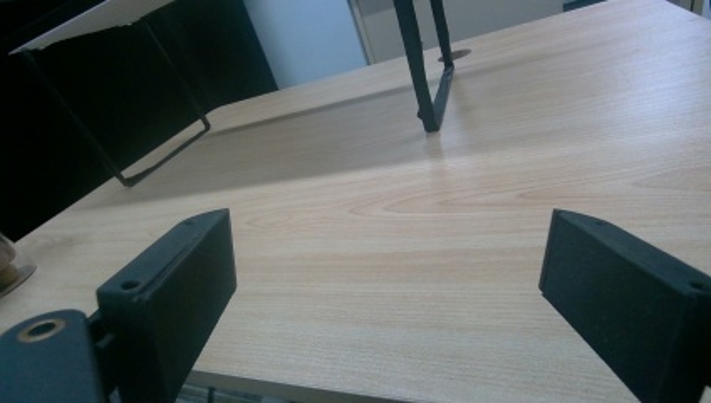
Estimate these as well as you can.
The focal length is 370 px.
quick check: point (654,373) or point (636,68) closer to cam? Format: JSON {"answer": "point (654,373)"}
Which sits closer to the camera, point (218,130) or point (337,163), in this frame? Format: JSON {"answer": "point (337,163)"}
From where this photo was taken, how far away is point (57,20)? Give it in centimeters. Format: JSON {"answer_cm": 41.6}
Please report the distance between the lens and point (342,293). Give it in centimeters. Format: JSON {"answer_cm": 21.2}
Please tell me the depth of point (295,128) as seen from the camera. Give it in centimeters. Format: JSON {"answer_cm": 52.7}
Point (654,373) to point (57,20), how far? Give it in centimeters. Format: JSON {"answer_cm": 57.9}
